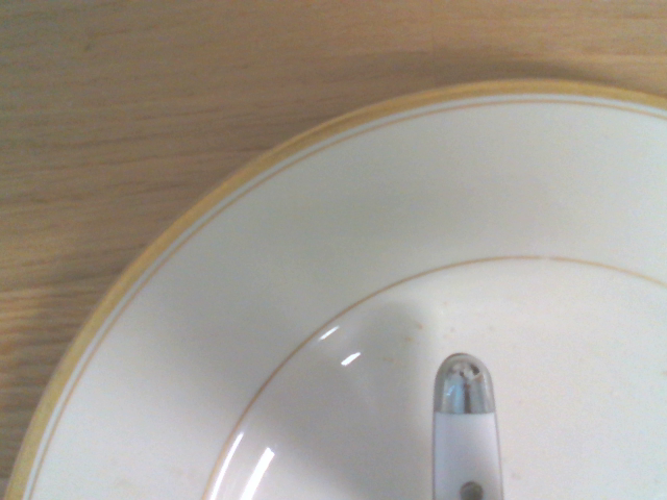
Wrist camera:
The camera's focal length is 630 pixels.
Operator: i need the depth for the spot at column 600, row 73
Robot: 172 millimeters
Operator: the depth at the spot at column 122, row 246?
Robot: 169 millimeters
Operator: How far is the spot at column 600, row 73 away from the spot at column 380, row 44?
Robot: 60 millimeters
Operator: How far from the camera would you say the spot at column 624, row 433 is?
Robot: 158 millimeters
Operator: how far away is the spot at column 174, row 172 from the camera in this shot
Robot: 171 millimeters
